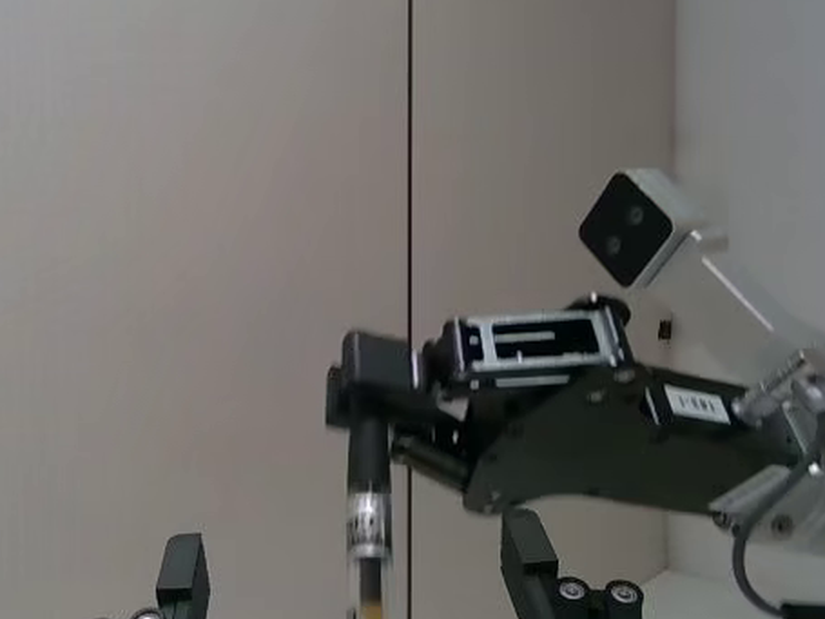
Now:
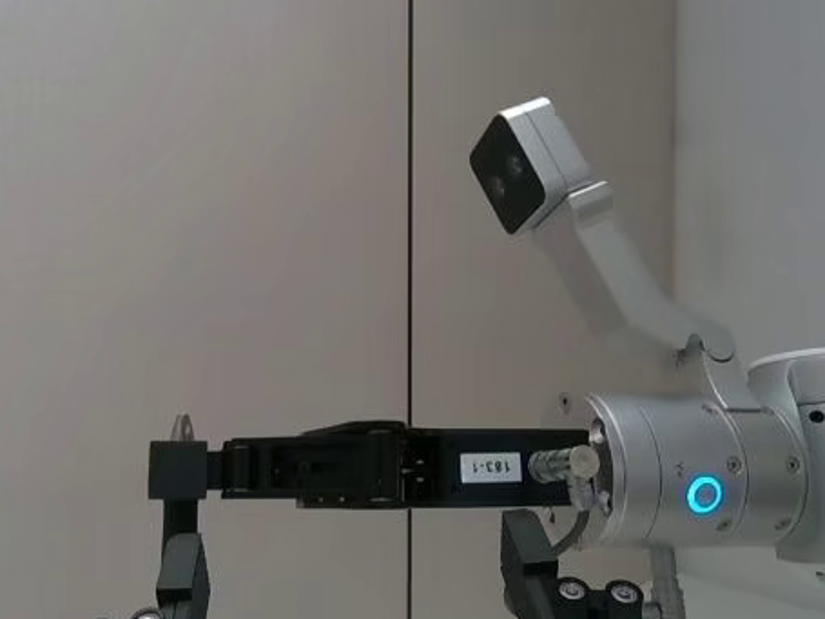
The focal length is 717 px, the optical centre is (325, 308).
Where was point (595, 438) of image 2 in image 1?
moved
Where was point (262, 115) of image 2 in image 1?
[262, 115]
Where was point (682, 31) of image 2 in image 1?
[684, 30]
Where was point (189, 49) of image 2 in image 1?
[189, 50]
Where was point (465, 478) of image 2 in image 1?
moved
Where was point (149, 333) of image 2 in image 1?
[149, 334]
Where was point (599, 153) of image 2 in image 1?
[600, 153]
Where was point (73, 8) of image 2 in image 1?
[73, 9]
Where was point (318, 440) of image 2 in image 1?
moved
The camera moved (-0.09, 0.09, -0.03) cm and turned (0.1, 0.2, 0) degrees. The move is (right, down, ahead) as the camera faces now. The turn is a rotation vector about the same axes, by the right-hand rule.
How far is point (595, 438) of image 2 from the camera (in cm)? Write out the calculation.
Same point in image 1: it moved, so can't triangulate
Depth by eye ≈ 23.8 cm
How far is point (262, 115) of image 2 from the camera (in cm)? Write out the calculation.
Same point in image 1: (262, 115)
Lens distortion: small
With the camera's turn undone = (262, 115) rotated by (-0.1, -0.2, 0) degrees = (260, 116)
Parallax in x = 260 - 262 = -2 px, too small to triangulate
Depth by eye ≈ 37.4 cm
